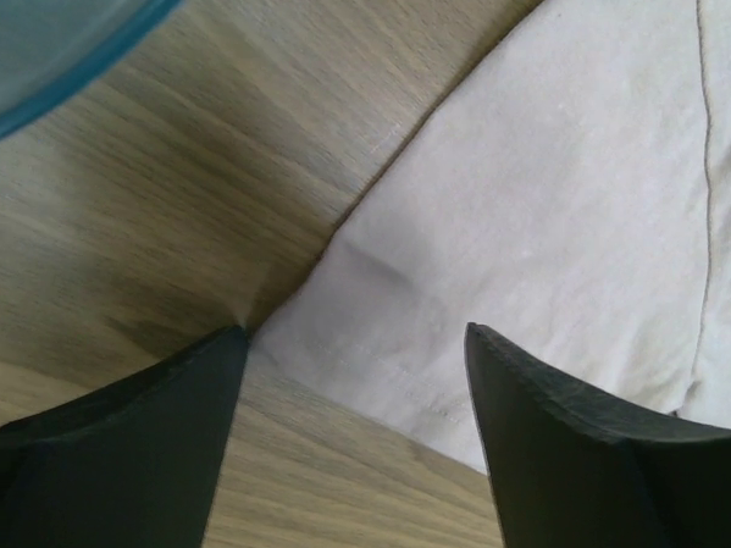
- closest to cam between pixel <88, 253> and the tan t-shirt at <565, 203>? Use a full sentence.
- Measured from the camera, the closer of pixel <88, 253> and the tan t-shirt at <565, 203> is pixel <88, 253>.
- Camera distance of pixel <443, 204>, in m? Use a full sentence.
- From where the picture was taken, pixel <443, 204> is about 0.16 m away.
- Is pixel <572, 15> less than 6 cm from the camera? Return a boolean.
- false
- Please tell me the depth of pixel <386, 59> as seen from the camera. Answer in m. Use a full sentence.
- In this image, the depth of pixel <386, 59> is roughly 0.13 m.
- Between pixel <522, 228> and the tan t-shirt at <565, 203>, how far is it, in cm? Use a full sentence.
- Going straight from the tan t-shirt at <565, 203> to pixel <522, 228> covers 2 cm.
